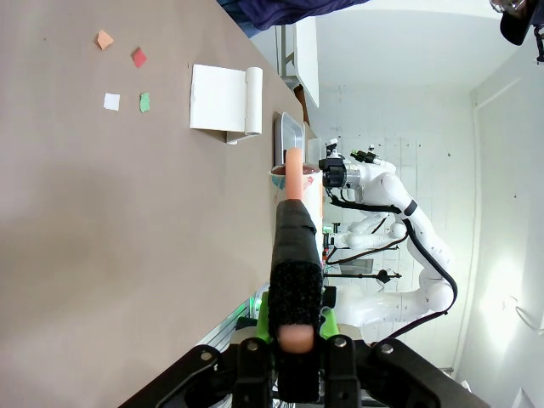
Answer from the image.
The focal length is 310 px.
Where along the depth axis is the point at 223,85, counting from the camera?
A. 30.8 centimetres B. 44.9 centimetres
B
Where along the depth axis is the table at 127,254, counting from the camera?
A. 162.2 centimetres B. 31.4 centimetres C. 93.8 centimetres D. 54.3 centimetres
B
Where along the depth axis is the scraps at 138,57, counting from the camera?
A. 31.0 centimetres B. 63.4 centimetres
A
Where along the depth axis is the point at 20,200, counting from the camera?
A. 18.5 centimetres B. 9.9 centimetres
A
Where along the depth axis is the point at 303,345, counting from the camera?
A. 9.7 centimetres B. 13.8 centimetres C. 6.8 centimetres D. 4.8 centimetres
A
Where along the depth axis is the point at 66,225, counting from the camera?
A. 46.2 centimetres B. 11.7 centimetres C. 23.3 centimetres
C
